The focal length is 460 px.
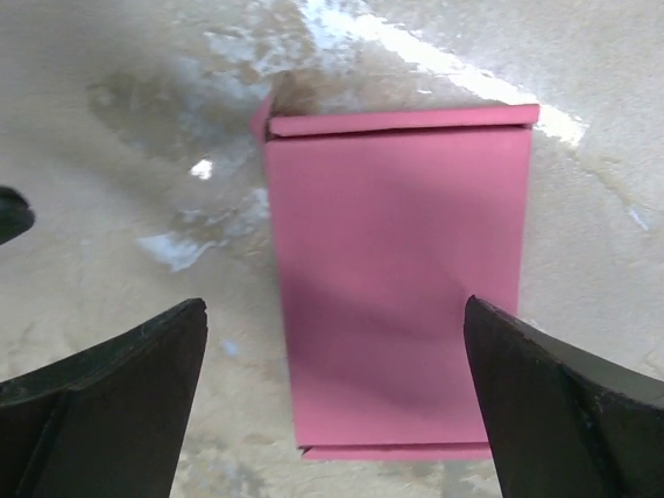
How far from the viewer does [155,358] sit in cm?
10.7

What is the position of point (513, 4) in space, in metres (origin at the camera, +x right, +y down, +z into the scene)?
(0.058, -0.079, 0.146)

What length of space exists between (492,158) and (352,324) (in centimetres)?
7.1

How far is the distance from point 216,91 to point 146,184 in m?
0.044

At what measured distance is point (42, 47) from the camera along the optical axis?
0.159 m

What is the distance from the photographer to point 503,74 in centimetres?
15.3

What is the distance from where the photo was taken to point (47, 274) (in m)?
0.188

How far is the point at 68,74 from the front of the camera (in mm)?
161

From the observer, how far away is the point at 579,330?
0.601ft

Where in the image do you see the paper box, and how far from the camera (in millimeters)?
[398,293], 154 millimeters

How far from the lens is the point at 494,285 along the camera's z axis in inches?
5.96

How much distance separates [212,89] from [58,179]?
0.070m

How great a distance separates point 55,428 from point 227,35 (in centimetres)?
13.1

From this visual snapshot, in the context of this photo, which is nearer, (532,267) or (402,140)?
(402,140)

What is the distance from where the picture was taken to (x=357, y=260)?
15.0 cm

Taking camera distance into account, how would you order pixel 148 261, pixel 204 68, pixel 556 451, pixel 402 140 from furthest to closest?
1. pixel 148 261
2. pixel 204 68
3. pixel 402 140
4. pixel 556 451

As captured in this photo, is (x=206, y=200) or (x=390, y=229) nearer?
(x=390, y=229)

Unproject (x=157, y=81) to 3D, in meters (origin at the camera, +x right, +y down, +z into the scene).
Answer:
(-0.061, -0.059, 0.160)
